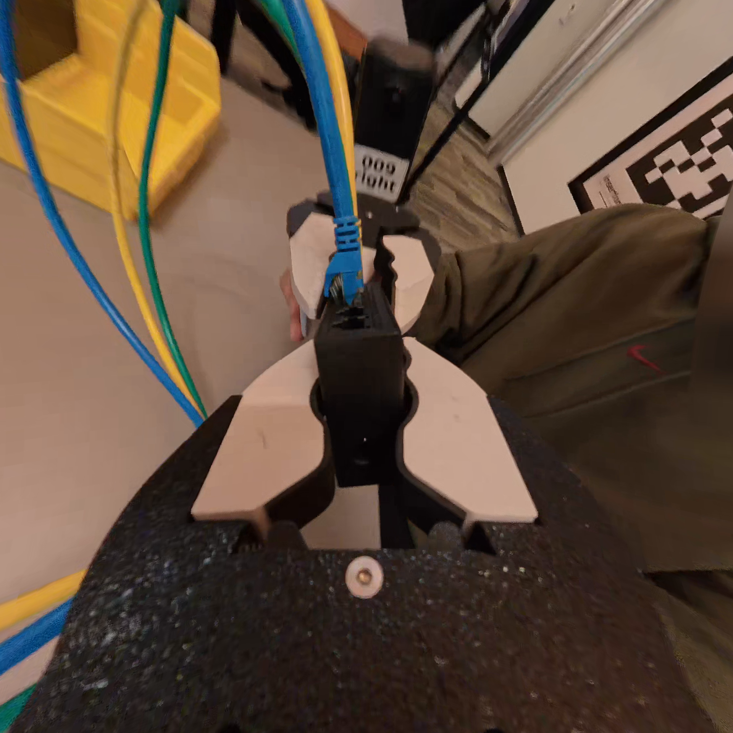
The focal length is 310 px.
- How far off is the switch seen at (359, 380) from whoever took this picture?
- 9 centimetres.
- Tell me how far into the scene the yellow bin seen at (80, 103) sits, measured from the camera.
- 35 centimetres.
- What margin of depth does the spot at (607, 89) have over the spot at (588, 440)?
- 226 centimetres.
